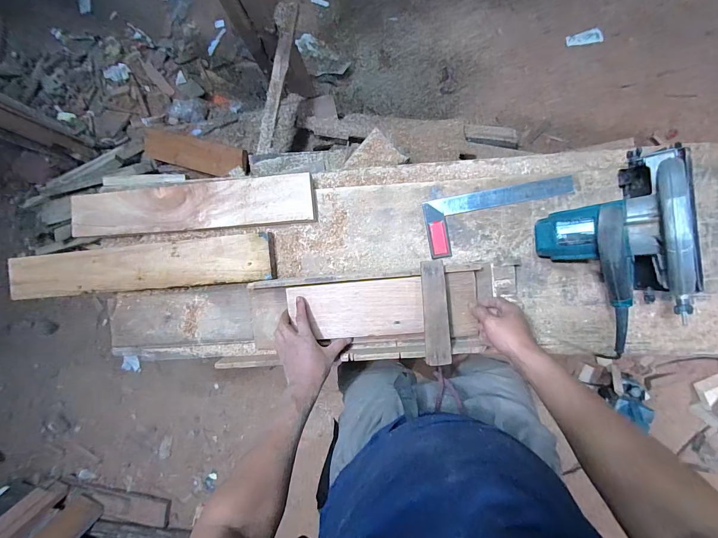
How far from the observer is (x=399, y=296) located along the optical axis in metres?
0.627

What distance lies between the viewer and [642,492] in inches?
12.97

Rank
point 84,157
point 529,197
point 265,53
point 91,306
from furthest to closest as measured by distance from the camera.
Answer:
point 91,306 → point 84,157 → point 265,53 → point 529,197

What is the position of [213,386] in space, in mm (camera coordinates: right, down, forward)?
(-617, 498, 1432)

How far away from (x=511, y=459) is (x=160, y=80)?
1.896 meters

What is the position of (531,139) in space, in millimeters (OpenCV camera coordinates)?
(791, -592, 1545)

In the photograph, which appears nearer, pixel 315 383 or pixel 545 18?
pixel 315 383

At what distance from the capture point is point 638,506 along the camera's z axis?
1.082 feet

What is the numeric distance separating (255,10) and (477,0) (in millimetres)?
1162

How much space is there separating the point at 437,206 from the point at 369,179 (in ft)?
0.545

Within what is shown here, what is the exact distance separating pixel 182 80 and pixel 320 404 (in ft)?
5.155

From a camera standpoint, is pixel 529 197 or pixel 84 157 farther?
pixel 84 157

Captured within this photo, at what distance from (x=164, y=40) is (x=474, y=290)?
1.963m

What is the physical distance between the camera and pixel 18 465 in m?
1.562

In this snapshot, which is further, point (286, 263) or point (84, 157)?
point (84, 157)

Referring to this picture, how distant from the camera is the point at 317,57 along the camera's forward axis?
1616 millimetres

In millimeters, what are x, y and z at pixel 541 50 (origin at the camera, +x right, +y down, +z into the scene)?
(812, -970, 1498)

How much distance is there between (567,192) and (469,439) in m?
0.561

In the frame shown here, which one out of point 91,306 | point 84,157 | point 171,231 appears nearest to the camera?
point 171,231

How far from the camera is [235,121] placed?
1.184 meters

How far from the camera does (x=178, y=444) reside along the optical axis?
4.761ft

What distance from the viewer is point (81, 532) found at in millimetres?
1354

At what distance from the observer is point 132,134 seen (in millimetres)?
1521
